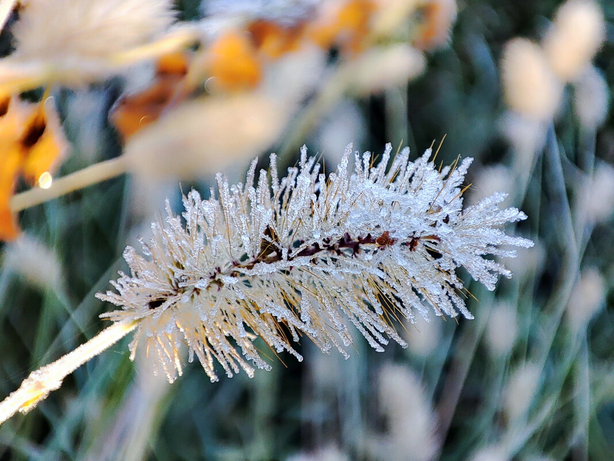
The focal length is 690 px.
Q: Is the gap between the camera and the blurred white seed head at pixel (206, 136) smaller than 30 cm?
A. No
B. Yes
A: B. Yes
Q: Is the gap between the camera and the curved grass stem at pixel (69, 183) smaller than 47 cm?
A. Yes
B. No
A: A. Yes
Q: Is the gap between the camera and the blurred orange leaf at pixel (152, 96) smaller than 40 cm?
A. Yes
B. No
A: A. Yes
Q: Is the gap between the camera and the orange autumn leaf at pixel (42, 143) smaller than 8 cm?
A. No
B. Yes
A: A. No
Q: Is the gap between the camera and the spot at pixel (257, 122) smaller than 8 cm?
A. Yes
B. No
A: B. No
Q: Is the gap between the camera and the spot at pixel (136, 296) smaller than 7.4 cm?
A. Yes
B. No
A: B. No
